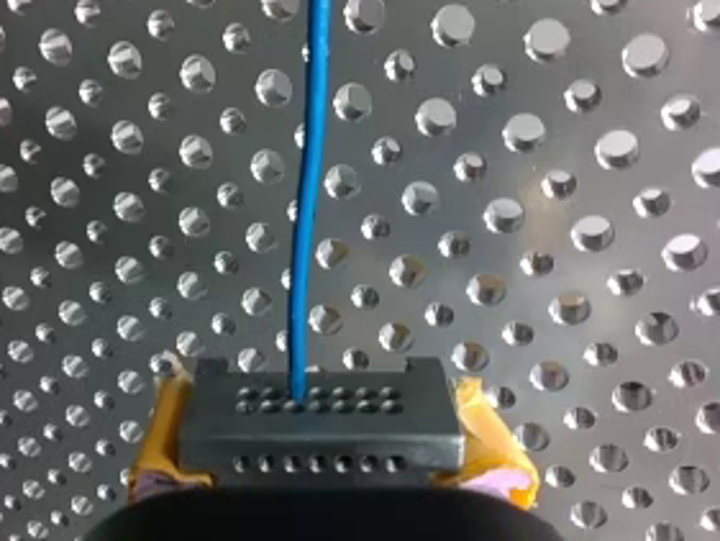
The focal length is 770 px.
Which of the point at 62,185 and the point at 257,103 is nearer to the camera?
the point at 257,103

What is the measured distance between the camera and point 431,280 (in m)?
0.199

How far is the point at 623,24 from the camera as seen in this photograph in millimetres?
164

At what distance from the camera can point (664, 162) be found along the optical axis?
17.3 centimetres

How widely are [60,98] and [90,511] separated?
149mm

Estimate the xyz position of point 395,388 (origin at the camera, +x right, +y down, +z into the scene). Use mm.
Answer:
(5, 18, 115)

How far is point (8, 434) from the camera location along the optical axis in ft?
0.866

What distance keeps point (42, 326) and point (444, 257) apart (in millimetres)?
132

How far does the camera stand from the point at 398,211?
0.193m

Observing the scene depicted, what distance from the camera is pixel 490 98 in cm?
17.7

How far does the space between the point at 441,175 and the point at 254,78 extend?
2.01 inches

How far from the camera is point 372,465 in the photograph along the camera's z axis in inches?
4.19

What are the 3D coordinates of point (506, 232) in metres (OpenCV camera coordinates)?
(0.035, -0.009, 0.188)

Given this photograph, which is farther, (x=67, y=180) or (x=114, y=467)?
(x=114, y=467)

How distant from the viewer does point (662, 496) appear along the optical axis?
0.208 metres

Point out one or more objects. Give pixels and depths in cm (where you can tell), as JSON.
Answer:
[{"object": "perforated table", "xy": [590, 224], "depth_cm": 18.5}, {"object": "blue cable", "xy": [311, 185]}]

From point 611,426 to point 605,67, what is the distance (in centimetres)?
9.1

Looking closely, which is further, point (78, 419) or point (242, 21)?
point (78, 419)
